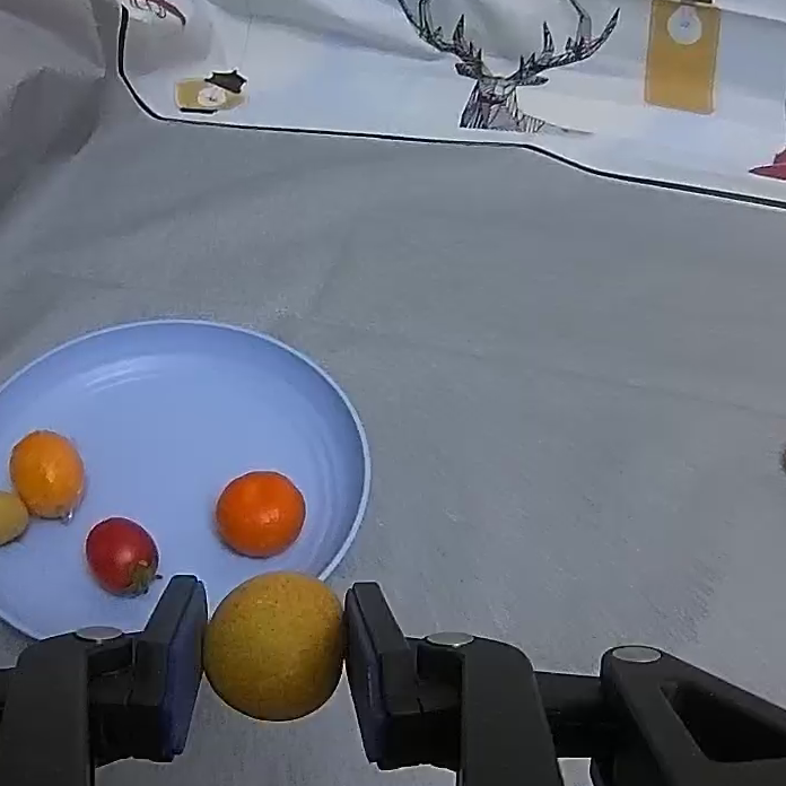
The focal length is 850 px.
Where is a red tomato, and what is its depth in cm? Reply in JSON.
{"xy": [123, 555], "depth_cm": 34.3}
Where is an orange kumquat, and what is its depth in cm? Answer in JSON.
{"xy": [46, 472], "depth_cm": 36.9}
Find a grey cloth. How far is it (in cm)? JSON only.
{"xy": [511, 323], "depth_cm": 46.4}
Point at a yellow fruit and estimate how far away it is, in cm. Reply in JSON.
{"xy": [272, 645], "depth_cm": 12.5}
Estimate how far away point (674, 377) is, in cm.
42.6
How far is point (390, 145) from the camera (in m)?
0.595
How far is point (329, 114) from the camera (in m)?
0.637
